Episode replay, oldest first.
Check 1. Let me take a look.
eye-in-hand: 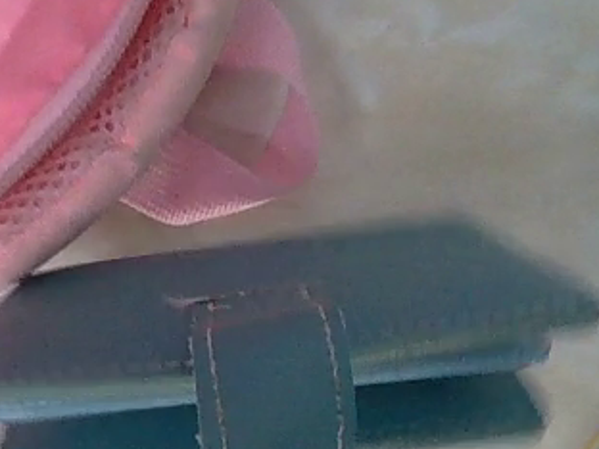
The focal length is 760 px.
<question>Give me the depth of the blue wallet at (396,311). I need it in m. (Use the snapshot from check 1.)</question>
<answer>0.120</answer>
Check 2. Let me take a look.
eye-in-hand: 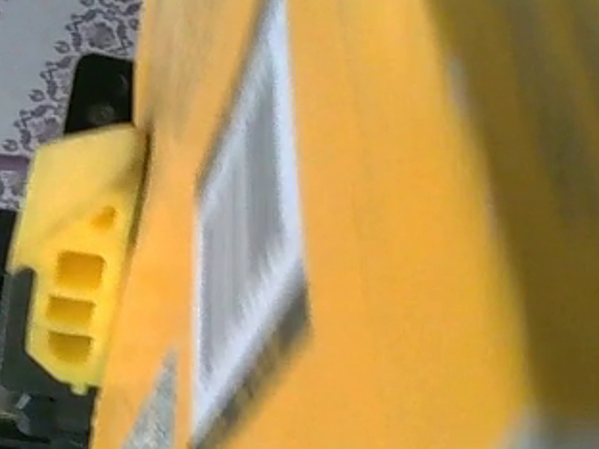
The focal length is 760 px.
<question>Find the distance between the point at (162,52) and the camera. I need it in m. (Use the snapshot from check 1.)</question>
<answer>0.135</answer>
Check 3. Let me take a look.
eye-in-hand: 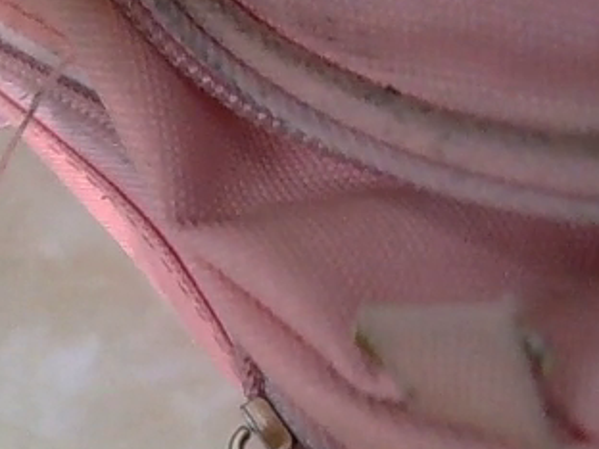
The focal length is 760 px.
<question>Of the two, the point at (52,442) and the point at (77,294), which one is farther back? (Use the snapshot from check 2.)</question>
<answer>point at (52,442)</answer>
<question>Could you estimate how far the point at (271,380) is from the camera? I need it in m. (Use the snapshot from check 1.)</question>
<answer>0.096</answer>
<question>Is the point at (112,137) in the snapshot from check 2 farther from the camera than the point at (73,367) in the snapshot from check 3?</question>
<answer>Yes.</answer>
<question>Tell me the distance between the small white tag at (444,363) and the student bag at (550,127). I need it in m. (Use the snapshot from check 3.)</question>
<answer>0.031</answer>
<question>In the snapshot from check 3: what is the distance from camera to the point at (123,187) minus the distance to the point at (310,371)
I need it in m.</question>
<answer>0.022</answer>
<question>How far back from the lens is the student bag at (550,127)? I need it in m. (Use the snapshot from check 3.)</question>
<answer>0.094</answer>
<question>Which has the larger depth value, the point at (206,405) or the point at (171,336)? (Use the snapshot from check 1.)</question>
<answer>point at (171,336)</answer>
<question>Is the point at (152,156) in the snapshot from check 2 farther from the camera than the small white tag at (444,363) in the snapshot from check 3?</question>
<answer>Yes.</answer>
